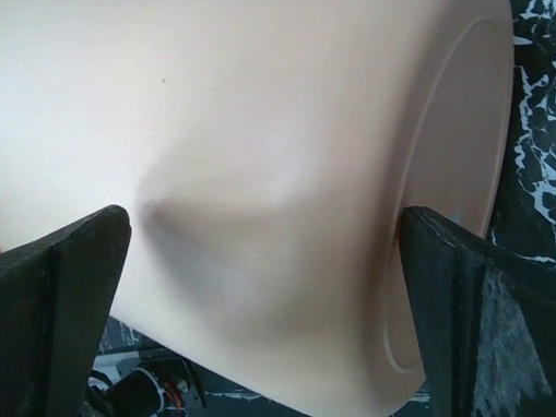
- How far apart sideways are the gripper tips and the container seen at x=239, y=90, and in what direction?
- Left by 0.7 cm
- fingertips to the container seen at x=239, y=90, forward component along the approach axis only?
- Approximately 3.4 cm
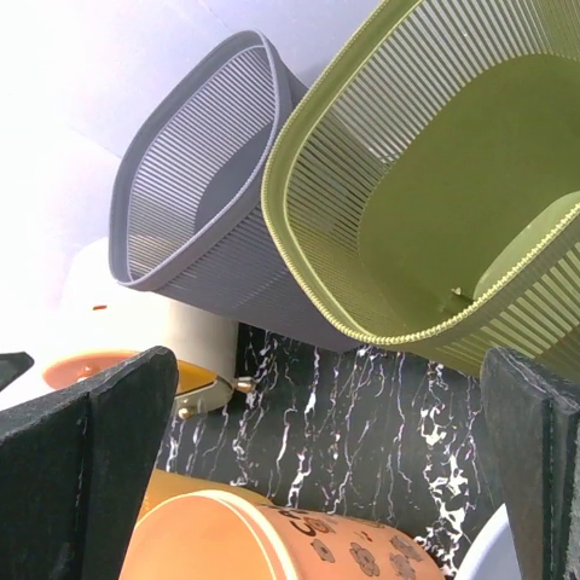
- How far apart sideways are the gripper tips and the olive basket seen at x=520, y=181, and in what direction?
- Right by 17.3 cm
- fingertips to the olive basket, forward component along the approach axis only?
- Approximately 32.2 cm
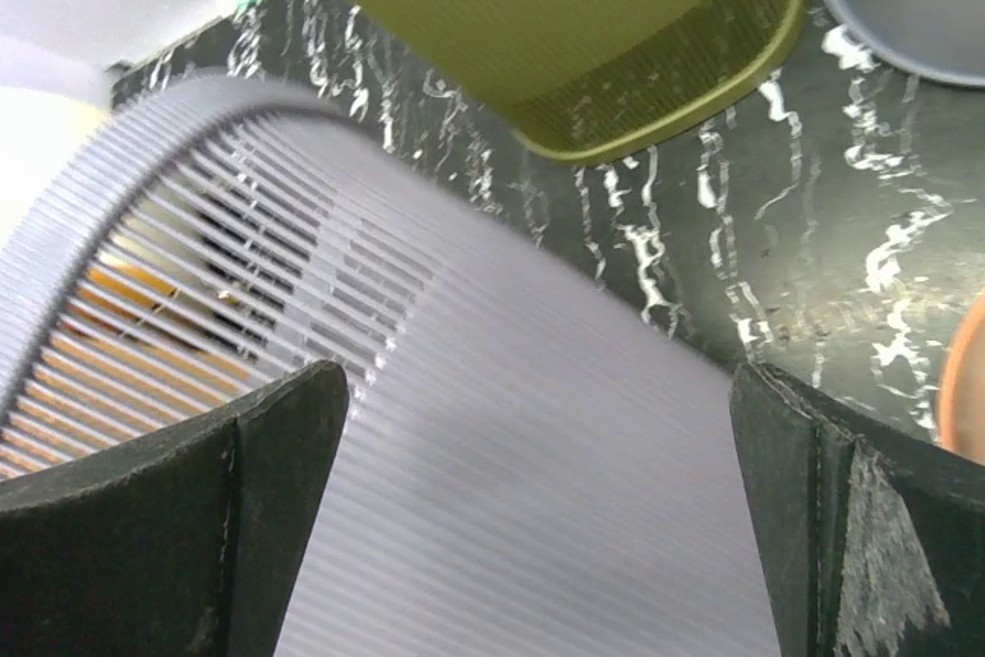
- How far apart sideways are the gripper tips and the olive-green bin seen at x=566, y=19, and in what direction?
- Right by 1.0 cm
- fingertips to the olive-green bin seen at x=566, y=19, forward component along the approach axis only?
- Approximately 26.3 cm
